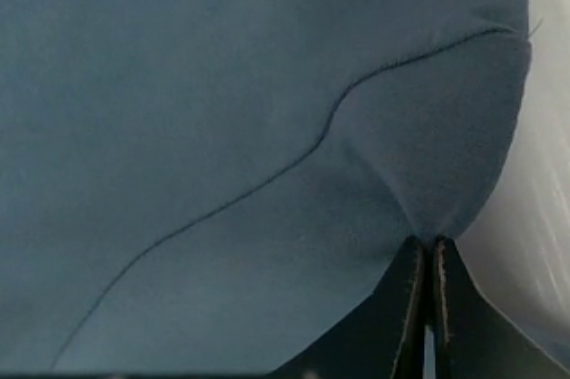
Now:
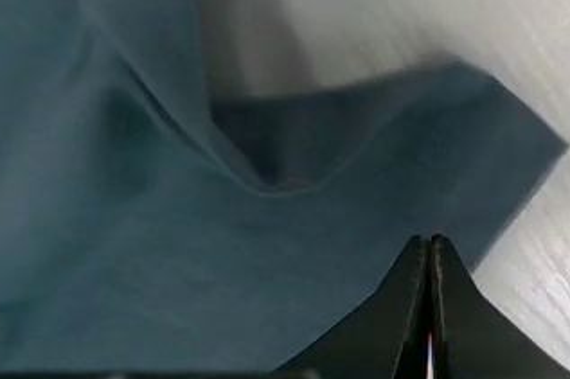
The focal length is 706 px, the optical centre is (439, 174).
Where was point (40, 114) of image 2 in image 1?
[285, 172]
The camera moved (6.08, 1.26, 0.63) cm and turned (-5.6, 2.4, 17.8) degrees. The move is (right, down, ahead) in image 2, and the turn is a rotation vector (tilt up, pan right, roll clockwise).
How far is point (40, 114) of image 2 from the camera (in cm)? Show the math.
Match in image 1: (285, 172)
Lens distortion: small
Corrected for the turn = (285, 172) rotated by (5.6, -2.4, -17.8) degrees = (250, 156)
Disparity in x = 250 - 40 = 210 px
Pixels from centre = 250 - 439 = -189 px
Depth = (focal length * move right - pixels from centre * move ahead) / disparity = (706 * 6.08 - (-189) * 0.63) / 210 = (4292.48 - (-119.07)) / 210 = 4411.55 / 210 = 21.0 cm
